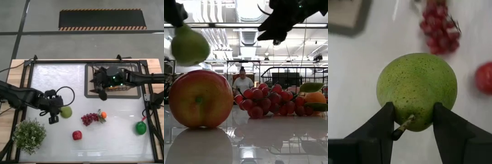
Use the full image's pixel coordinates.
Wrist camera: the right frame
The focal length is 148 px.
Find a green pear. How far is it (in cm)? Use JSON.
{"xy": [417, 86], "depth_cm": 10.8}
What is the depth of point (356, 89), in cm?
29.5
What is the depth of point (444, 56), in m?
0.30
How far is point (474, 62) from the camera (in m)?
0.30
